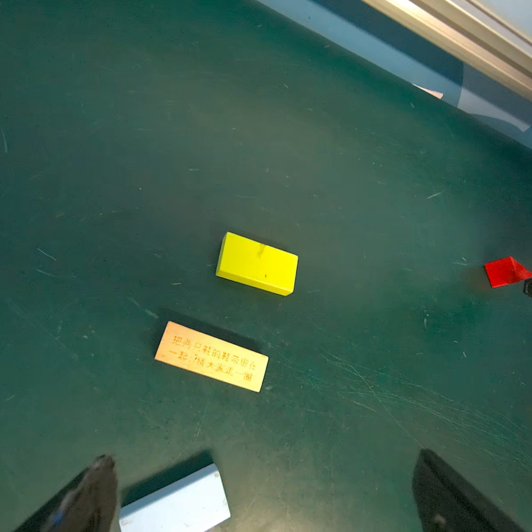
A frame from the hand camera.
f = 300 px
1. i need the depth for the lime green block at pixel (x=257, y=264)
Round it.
I'd estimate 22 cm.
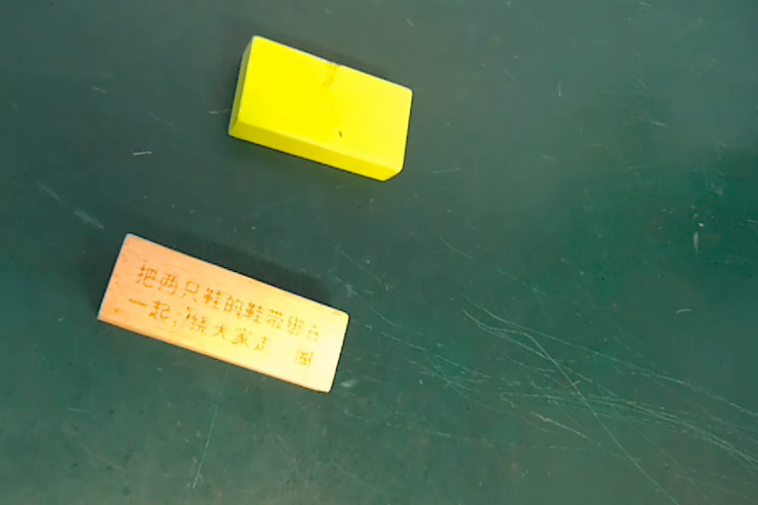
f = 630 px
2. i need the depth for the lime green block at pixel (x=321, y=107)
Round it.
I'd estimate 21 cm.
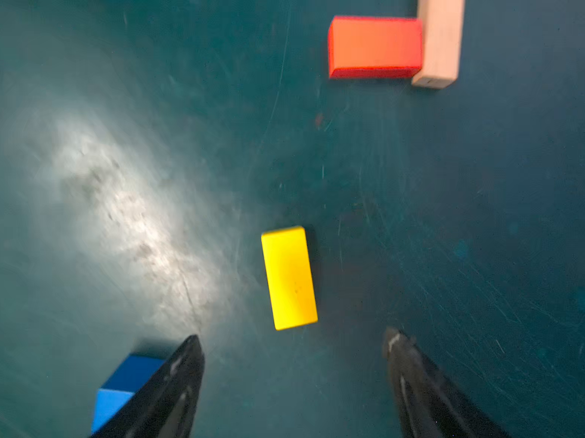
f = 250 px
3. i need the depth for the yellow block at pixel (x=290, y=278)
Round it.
I'd estimate 17 cm.
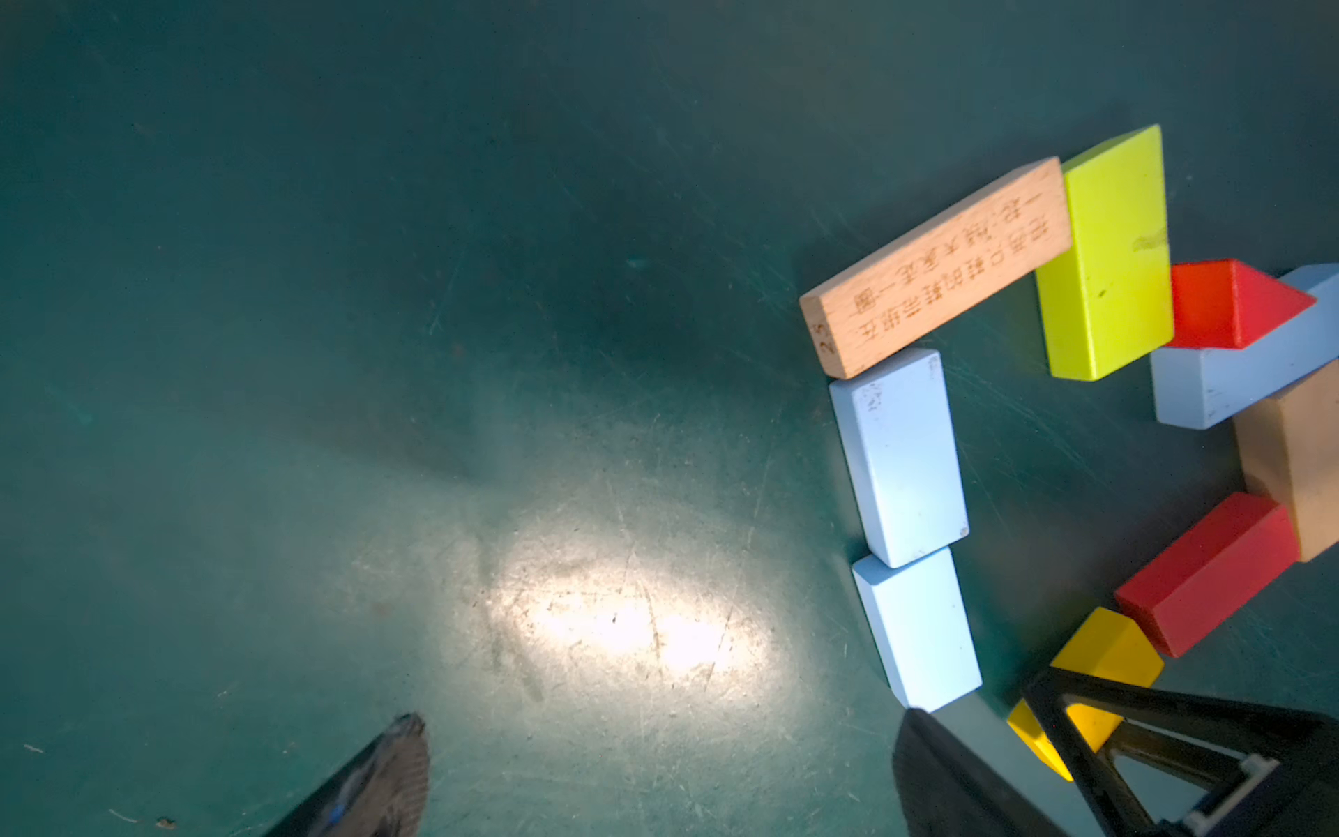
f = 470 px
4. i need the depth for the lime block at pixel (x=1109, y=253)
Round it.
I'd estimate 14 cm.
